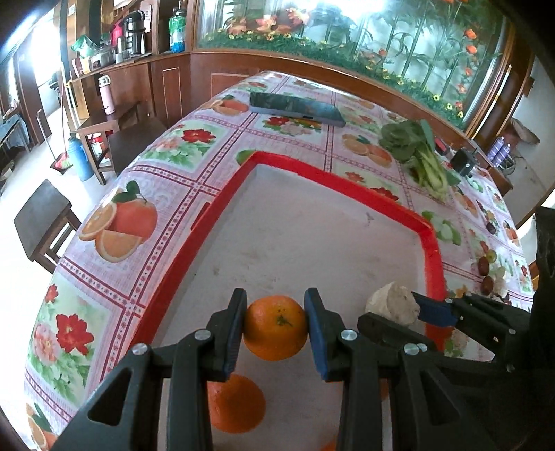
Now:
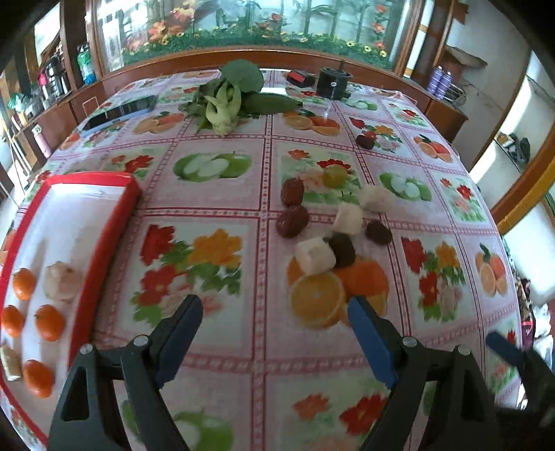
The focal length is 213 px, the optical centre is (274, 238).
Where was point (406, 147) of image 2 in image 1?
[501, 232]
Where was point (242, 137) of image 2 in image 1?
[445, 206]
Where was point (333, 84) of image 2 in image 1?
[467, 165]
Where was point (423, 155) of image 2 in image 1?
[508, 240]
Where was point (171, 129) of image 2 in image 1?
[390, 167]
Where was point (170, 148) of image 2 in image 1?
[406, 193]
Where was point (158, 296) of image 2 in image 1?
[450, 331]
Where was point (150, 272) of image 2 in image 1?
hidden
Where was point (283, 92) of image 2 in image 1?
hidden
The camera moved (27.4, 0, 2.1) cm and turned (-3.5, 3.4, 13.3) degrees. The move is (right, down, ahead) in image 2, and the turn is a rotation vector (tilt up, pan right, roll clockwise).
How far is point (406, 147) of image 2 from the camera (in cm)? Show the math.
Same point in image 1: (501, 232)
Lens distortion: too large to triangulate
Estimated depth: about 28.0 cm
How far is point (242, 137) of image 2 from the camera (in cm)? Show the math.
Same point in image 1: (445, 206)
Lens distortion: too large to triangulate
Estimated depth: about 24.2 cm
